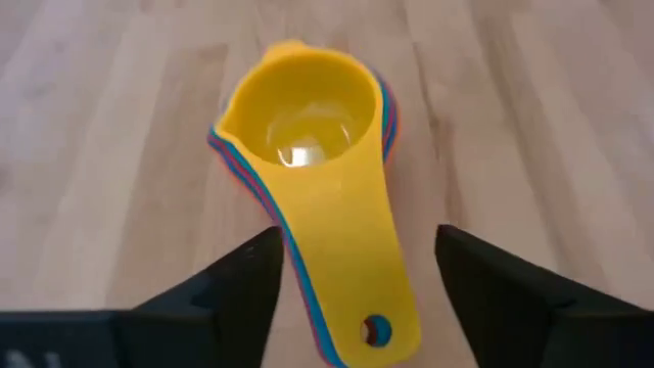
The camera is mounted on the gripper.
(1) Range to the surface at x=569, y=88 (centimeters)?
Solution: 21 cm
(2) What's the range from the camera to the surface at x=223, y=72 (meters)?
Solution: 0.24 m
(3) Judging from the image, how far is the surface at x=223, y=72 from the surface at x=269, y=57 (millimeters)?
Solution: 107 mm
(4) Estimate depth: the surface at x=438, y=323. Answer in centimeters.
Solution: 15 cm
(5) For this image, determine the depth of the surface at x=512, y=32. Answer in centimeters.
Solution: 23 cm
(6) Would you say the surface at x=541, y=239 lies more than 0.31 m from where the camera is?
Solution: no
